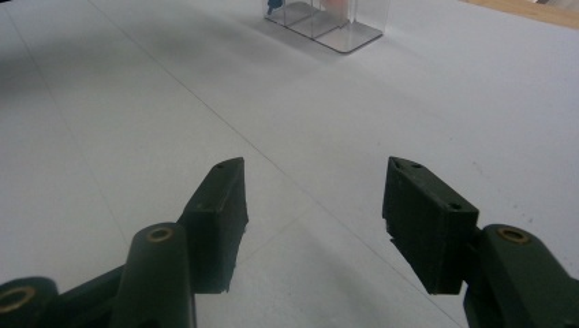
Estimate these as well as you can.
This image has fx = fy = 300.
Query: am i right that pixel x=411, y=223 is further from camera than pixel x=389, y=70
Answer yes or no.
Result: No.
Query: Please tell me the depth of pixel x=73, y=43 as seen from the camera. Answer in cm. Tell me briefly.
Result: 32.6 cm.
Query: Estimate how far from the lens pixel x=448, y=228 is. Answer in cm. Tell me briefly.
Result: Roughly 6.8 cm from the viewpoint.
Query: Which is further off, pixel x=43, y=97 or pixel x=352, y=253? Tell me briefly.
Result: Probably pixel x=43, y=97.
Query: Depth of pixel x=141, y=310 from the viewer in cm? Tell me briefly.
Result: I'd estimate 4.9 cm.
Query: So how far is pixel x=389, y=70 from pixel x=411, y=223 in cm? Tell me briefly.
Result: It's about 19.8 cm.
